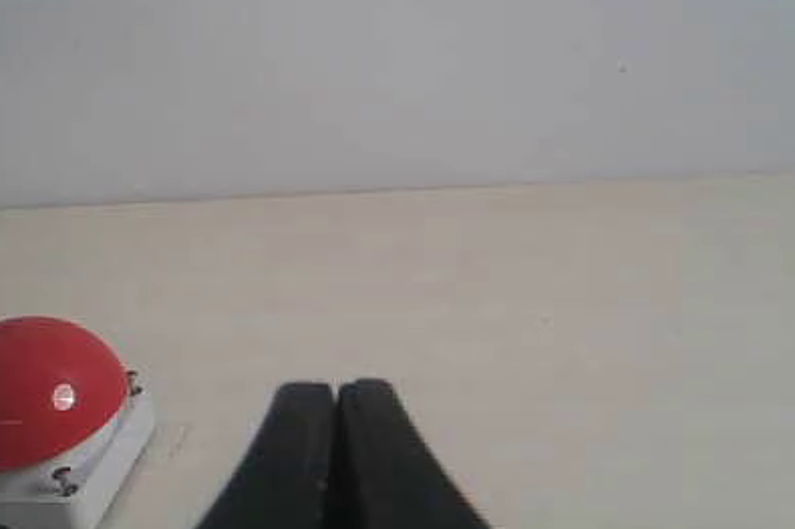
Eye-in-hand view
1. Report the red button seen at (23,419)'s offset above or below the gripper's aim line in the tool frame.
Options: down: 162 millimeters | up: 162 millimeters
down: 162 millimeters
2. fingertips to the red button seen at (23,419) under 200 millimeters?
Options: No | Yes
No
